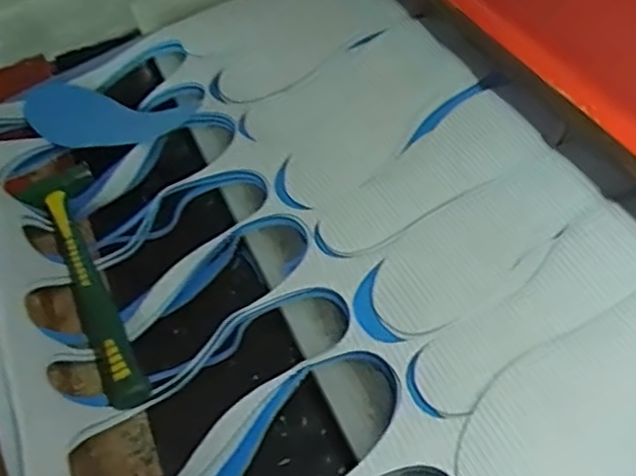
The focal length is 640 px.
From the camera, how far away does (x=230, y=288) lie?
634mm

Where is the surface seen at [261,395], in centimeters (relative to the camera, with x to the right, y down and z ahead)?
(-4.4, 12.4, 50.3)

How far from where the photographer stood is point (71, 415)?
50.0 centimetres

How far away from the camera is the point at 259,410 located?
49.9cm

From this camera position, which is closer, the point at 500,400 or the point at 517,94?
the point at 500,400

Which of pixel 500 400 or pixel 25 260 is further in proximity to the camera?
pixel 25 260

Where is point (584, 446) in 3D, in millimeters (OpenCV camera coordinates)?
(185, 145, 445)

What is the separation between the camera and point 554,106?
24.33 inches

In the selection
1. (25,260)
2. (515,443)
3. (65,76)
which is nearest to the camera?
(515,443)

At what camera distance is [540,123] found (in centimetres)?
63.5

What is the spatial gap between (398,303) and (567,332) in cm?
13.4

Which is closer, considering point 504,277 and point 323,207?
point 504,277

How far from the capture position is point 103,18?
0.876 meters

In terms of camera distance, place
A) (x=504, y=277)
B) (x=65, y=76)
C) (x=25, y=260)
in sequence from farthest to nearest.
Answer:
1. (x=65, y=76)
2. (x=25, y=260)
3. (x=504, y=277)

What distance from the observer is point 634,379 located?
1.543ft

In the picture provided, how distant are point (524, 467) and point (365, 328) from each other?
157mm

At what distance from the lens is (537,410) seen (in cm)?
46.5

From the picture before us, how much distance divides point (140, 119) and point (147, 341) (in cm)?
26.1

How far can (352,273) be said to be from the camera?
54.9 cm

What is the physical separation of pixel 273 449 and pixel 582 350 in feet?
0.833

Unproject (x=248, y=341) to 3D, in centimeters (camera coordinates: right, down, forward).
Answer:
(-6.1, 9.1, 56.1)

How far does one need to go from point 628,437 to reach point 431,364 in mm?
143

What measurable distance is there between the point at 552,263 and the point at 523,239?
33mm
